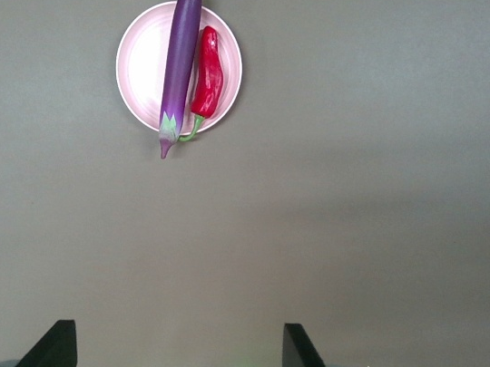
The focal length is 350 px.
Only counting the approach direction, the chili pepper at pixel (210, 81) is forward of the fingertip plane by 38.6 cm.
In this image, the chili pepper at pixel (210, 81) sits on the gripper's right.
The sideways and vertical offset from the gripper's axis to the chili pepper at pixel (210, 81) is 2.2 cm right and 22.6 cm up.
